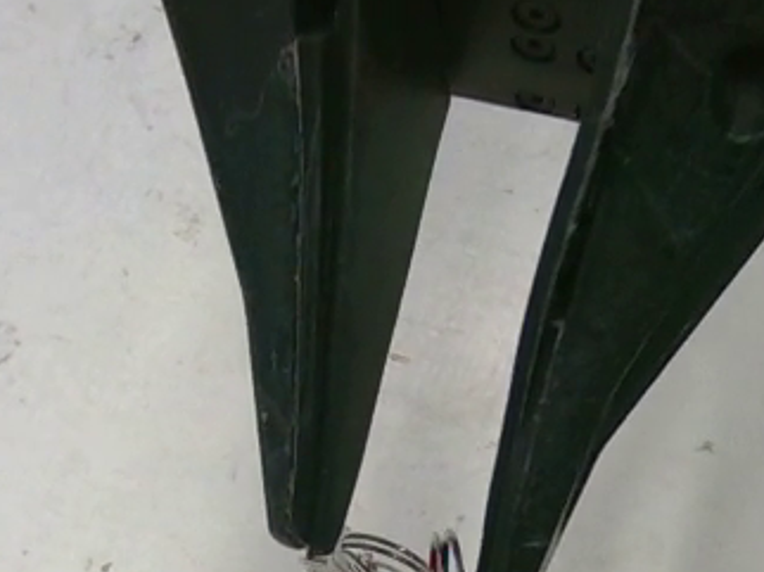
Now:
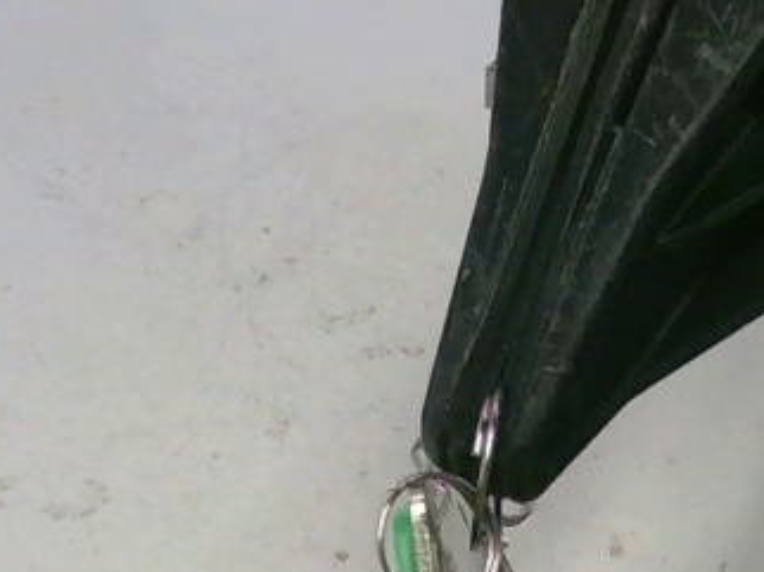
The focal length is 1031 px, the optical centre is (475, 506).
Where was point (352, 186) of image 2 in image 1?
out of view
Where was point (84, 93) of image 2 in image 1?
out of view
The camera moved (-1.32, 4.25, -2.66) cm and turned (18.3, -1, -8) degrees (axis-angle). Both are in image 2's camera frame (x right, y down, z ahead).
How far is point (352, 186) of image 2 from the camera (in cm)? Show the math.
Same point in image 1: out of view, so can't triangulate
Estimated depth ≈ 56.9 cm
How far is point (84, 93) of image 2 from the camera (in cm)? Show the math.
Same point in image 1: out of view, so can't triangulate
Estimated depth ≈ 62.3 cm
